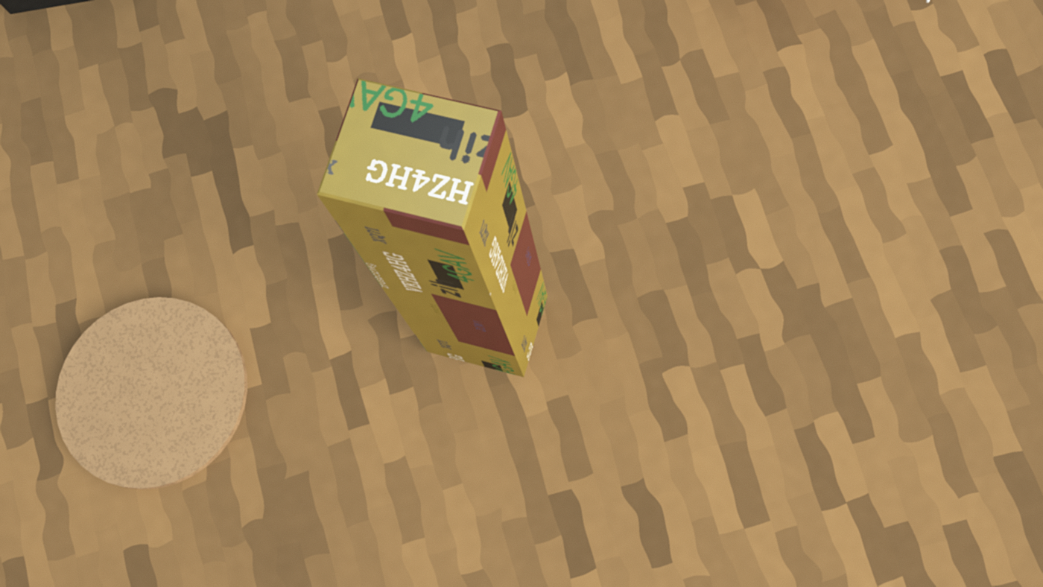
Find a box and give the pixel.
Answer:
(439, 221)

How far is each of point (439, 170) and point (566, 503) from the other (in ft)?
0.686

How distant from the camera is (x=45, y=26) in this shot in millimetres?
599

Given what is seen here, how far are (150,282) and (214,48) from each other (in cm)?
12.2

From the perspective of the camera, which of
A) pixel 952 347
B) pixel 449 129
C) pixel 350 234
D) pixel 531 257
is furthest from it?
pixel 952 347

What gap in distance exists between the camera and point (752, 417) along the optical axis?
511 millimetres

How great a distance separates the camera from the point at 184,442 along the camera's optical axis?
0.527 metres

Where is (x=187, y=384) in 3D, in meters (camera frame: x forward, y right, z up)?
(0.534, -0.149, -0.041)

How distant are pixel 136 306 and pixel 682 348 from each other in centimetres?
24.8

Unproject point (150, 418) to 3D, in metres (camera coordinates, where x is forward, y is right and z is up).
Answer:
(0.532, -0.165, -0.056)

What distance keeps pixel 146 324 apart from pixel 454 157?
25.5 centimetres

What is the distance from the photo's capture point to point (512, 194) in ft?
1.307

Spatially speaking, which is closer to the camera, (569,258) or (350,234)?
(350,234)

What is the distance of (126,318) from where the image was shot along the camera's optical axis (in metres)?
0.546

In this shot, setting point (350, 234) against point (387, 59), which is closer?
point (350, 234)

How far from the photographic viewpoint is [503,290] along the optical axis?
426 mm

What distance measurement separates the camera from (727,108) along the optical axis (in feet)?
1.815

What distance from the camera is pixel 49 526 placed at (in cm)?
52.6
